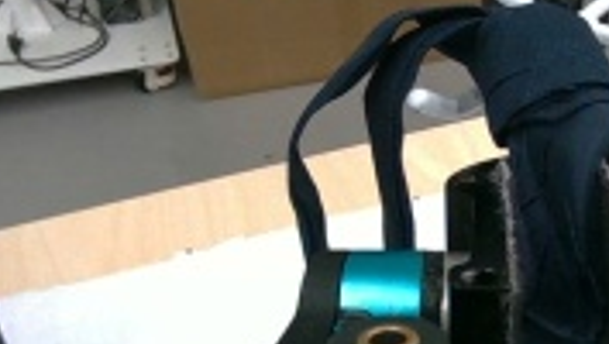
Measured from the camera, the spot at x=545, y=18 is 0.089 meters away.
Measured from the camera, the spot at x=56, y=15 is 2.116 meters away.
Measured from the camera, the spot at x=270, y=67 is 1.882 meters away.
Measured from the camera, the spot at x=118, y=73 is 2.089 meters away.
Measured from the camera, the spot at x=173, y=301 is 0.389 meters away.
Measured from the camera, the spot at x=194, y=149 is 1.772 meters away.
